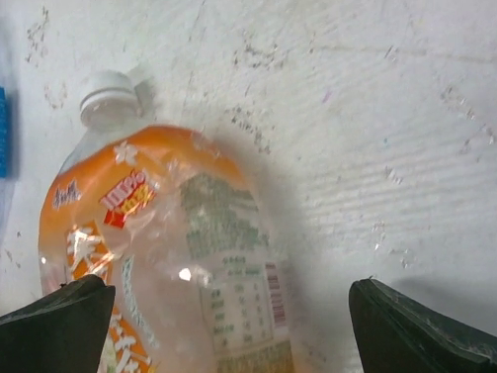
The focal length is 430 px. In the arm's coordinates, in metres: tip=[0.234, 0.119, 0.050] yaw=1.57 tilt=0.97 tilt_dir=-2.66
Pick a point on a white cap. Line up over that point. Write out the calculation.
White cap: at (109, 84)
Going straight down, the gripper lands at: (254, 278)
Offset right in the image ≈ -0.095 m
Offset up in the image ≈ 0.091 m
Image right, in the arm's axes = (cos(yaw), sin(yaw)) = (cos(1.57), sin(1.57)) = (0.001, 1.000)
Image up, in the arm's axes = (-sin(yaw), cos(yaw)) = (-1.000, 0.001)
Move = offset right × image right + offset up × image up = -0.095 × (0.001, 1.000) + 0.091 × (-1.000, 0.001) = (-0.091, -0.095) m
Goal = tip + move = (0.234, 0.119) + (-0.091, -0.095) = (0.143, 0.024) m
Distance to move = √((-0.091)² + (-0.095)²) = 0.132 m
Already lined up (within 0.02 m)? 0.132 ≥ 0.02, so no
